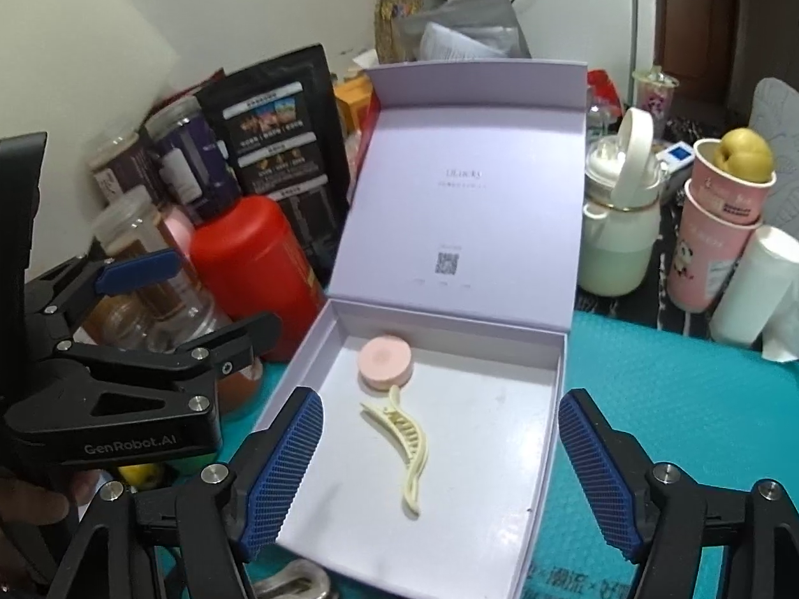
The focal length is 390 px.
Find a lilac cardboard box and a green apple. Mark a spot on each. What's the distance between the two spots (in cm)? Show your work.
Lilac cardboard box: at (461, 238), depth ~ 34.0 cm
Green apple: at (744, 155), depth ~ 23.8 cm
Offset in the image plane ~ 24.1 cm
Depth offset = 34.0 - 23.8 = 10.2 cm
Straight-line distance = sqrt(offset in the image plane**2 + depth offset**2) = sqrt(24.1**2 + 10.2**2) = 26.2 cm
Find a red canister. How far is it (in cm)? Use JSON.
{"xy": [249, 258], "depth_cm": 30.4}
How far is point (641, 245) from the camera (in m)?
0.339
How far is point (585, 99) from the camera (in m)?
0.332
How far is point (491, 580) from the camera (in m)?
0.221
